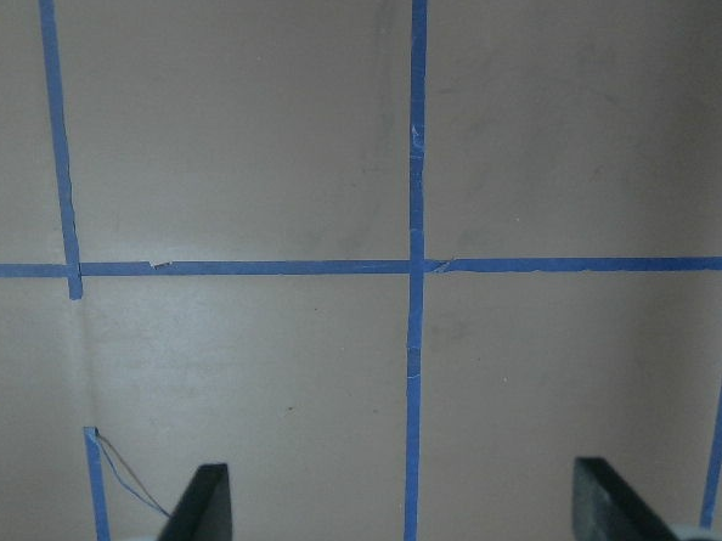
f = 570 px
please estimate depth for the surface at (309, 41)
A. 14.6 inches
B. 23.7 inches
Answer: A.
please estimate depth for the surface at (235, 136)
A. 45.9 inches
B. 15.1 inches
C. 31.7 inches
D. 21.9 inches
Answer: B.
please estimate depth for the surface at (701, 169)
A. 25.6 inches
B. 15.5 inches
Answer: B.
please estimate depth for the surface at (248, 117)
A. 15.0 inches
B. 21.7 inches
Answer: A.
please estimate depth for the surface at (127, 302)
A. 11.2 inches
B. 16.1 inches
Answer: B.
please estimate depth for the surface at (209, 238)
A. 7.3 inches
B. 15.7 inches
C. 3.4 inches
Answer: B.
